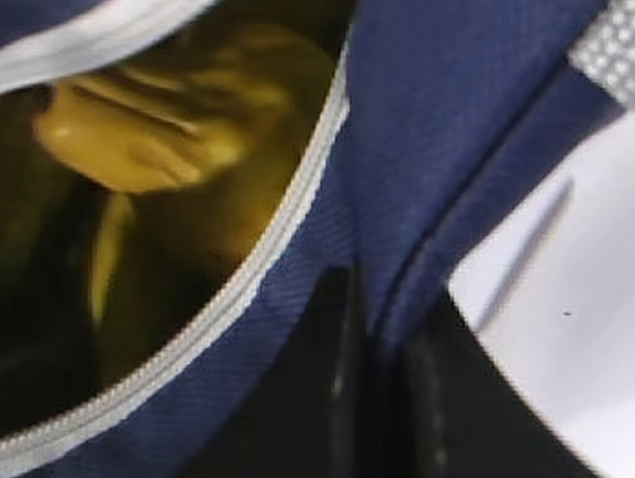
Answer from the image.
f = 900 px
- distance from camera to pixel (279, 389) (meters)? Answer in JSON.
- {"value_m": 0.089}
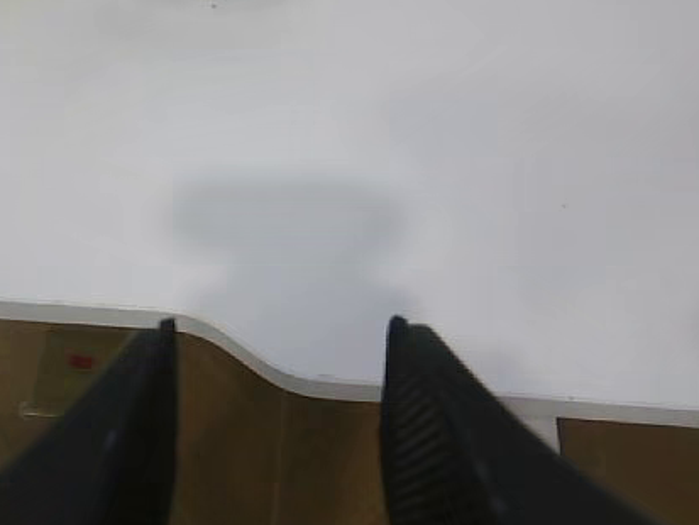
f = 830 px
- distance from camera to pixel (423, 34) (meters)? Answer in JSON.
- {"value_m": 0.429}
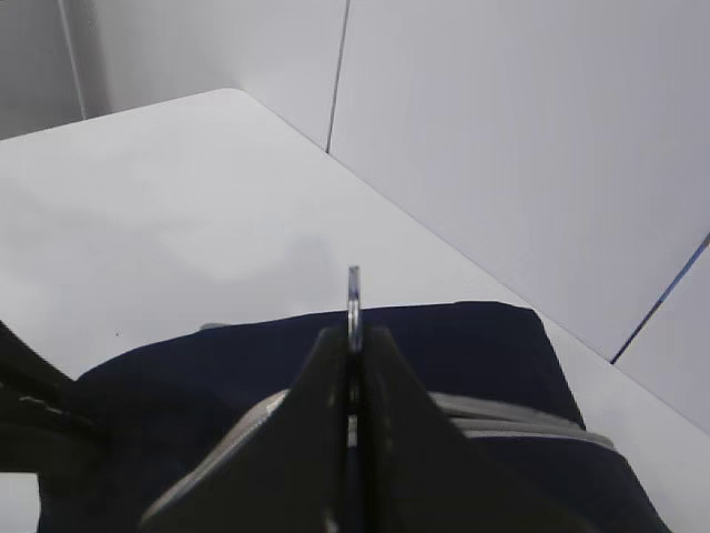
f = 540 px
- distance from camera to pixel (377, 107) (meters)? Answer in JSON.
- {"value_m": 0.590}
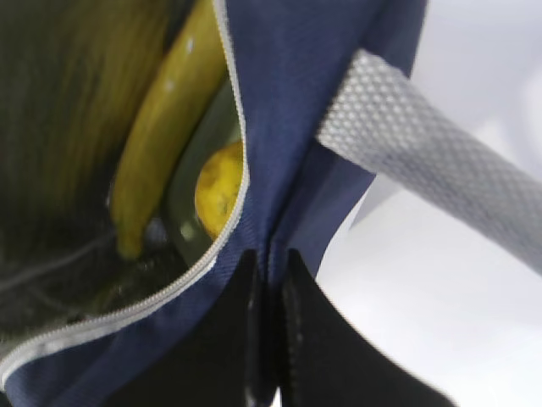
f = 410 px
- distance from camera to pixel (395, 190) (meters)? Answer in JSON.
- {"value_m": 0.273}
